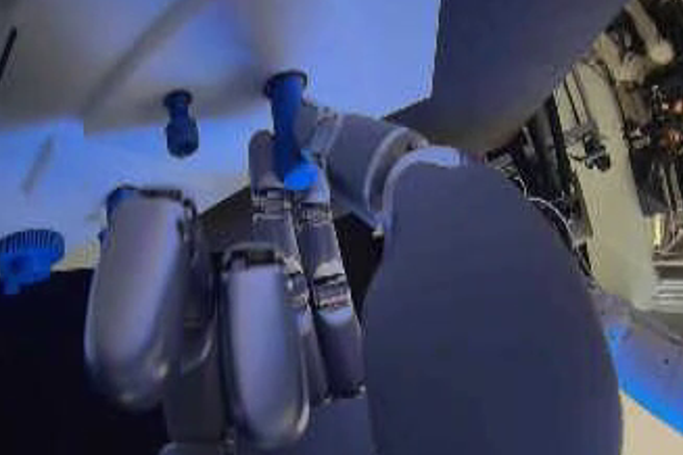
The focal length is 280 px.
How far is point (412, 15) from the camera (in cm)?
12.4
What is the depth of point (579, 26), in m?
0.18
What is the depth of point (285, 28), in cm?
9.8
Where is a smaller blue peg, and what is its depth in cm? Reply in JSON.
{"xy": [182, 120], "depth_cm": 9.3}
